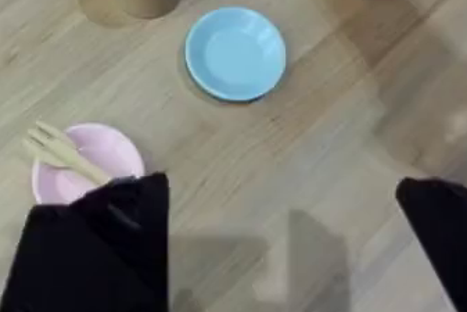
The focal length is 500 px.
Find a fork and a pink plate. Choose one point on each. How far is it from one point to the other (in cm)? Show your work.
Fork: pixel (60, 149), depth ~ 35.4 cm
Pink plate: pixel (117, 151), depth ~ 36.8 cm
Gap in the image plane ~ 3.8 cm
Depth gap = 36.8 - 35.4 = 1.4 cm
Total distance = sqrt(gap in the image plane**2 + depth gap**2) = sqrt(3.8**2 + 1.4**2) = 4.0 cm
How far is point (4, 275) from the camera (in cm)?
34.8
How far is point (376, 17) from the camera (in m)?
0.421
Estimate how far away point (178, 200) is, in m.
0.369
